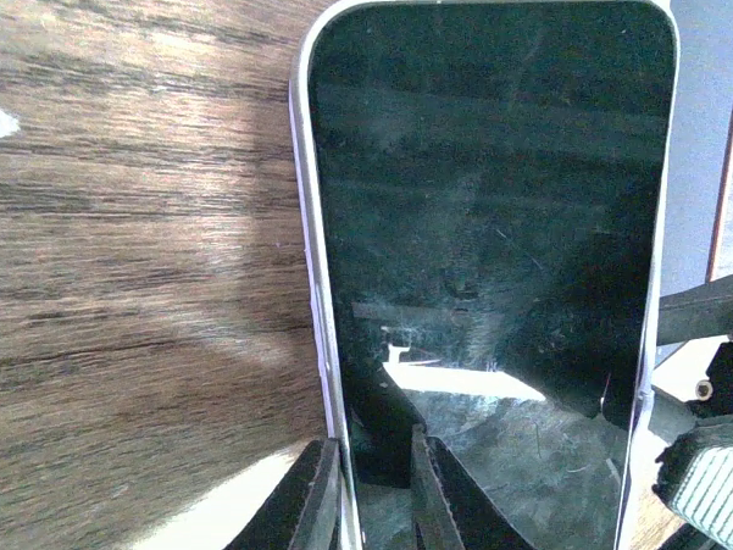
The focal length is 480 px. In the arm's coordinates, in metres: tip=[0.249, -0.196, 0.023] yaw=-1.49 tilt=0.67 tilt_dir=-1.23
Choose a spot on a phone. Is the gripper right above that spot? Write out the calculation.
Phone: at (482, 137)
Where the gripper would land: (366, 460)
Gap right in the picture ≈ 0.025 m
Gap up in the picture ≈ 0.063 m
Picture right, in the arm's axes = (cos(yaw), sin(yaw)) = (cos(-1.49), sin(-1.49)) = (0.081, -0.997)
Picture up, in the arm's axes = (-sin(yaw), cos(yaw)) = (0.997, 0.081)
Move = gap right × picture right + gap up × picture up = 0.025 × (0.081, -0.997) + 0.063 × (0.997, 0.081) = (0.065, -0.020) m
New position = tip + move = (0.249, -0.196) + (0.065, -0.020) = (0.314, -0.216) m
Distance to move = √(0.065² + (-0.020)²) = 0.068 m
Lined up (within 0.02 m)? 0.068 ≥ 0.02, so no
